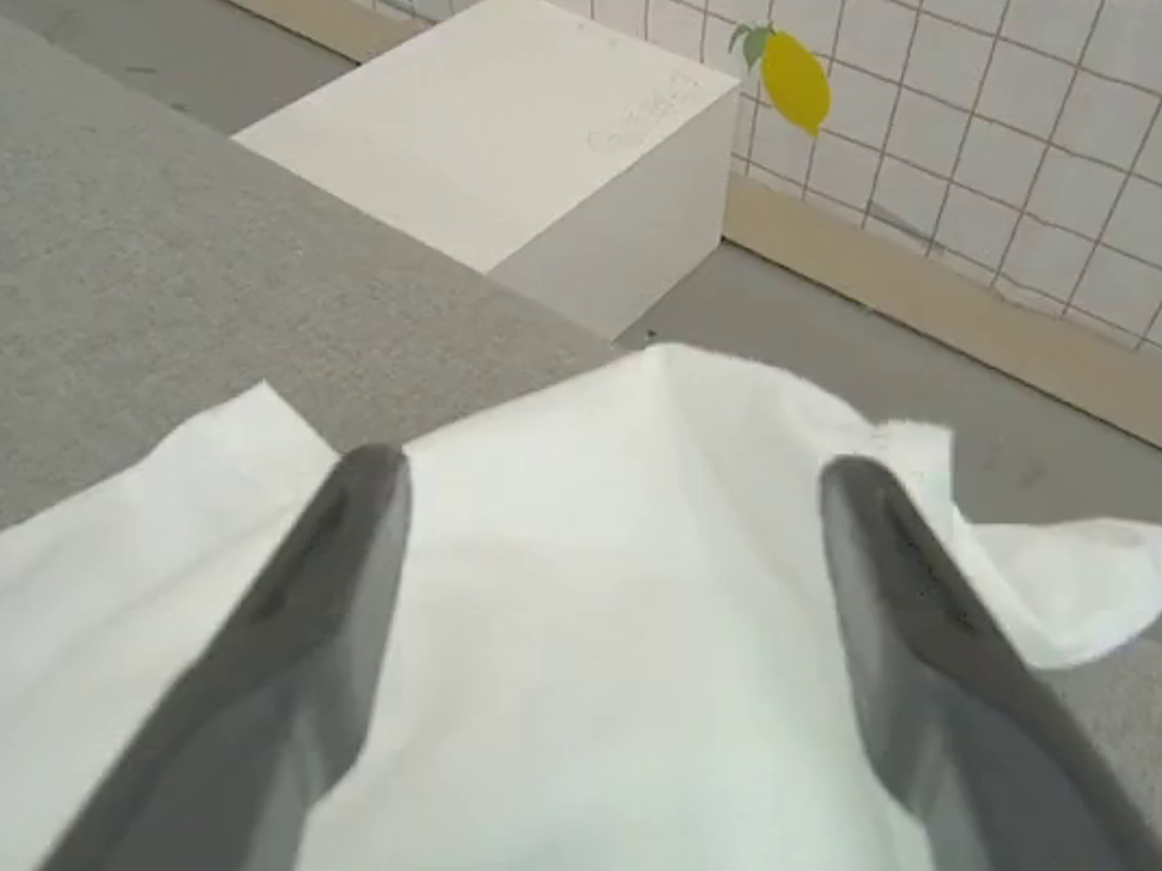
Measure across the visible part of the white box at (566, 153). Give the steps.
Real size: about 28.6 cm
Edge pixels: (382, 57), (720, 234)
Size in pixels = sqrt((720 - 382)^2 + (234 - 57)^2) = 382 px
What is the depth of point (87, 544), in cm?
19.9
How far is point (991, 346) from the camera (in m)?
0.761
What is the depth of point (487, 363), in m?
0.258
